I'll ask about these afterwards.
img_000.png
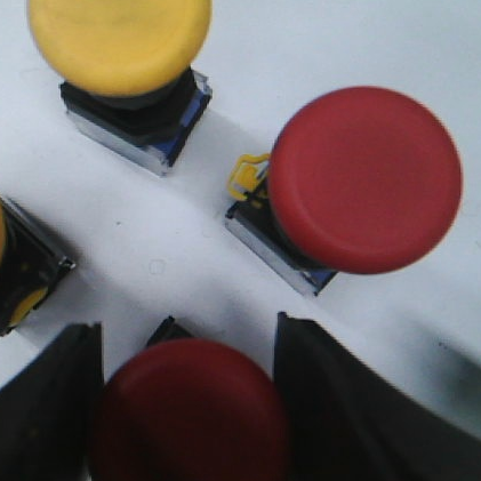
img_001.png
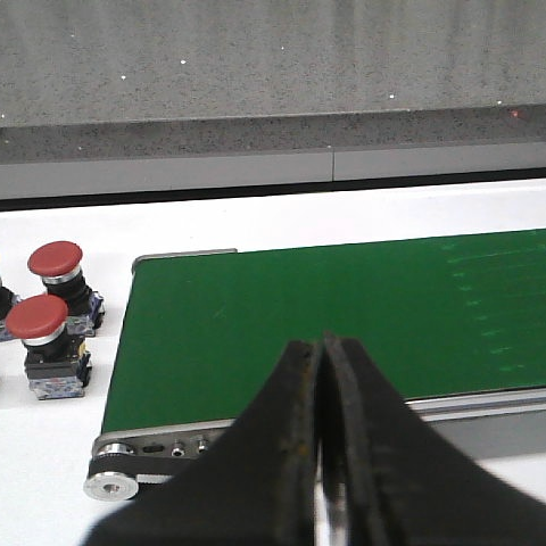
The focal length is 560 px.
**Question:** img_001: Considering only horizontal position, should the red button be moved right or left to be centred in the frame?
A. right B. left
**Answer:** A. right

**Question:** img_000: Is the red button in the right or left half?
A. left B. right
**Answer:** B. right

